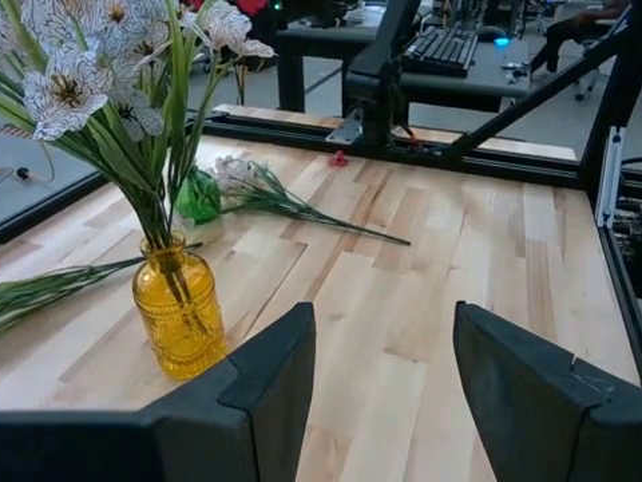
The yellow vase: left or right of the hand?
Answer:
Hmm, left.
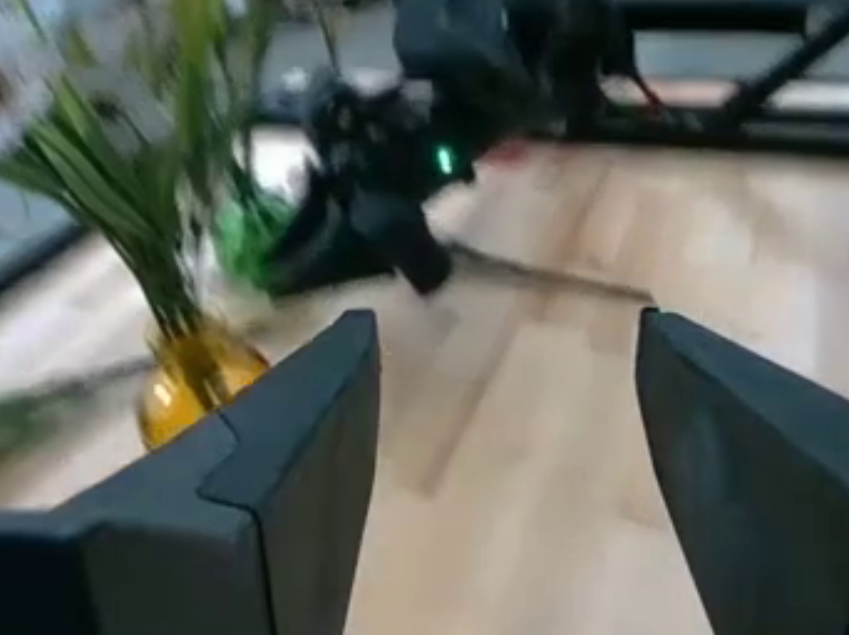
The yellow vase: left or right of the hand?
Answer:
Hmm, left.
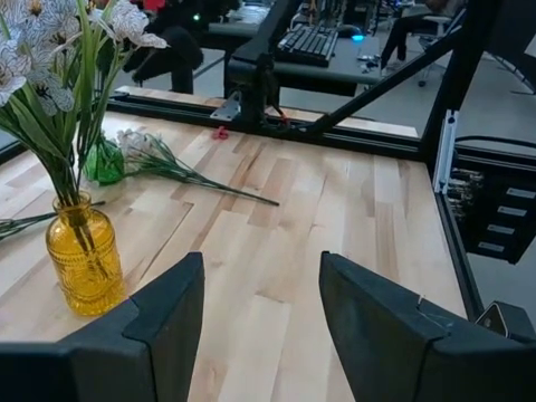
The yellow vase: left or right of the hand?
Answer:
Hmm, left.
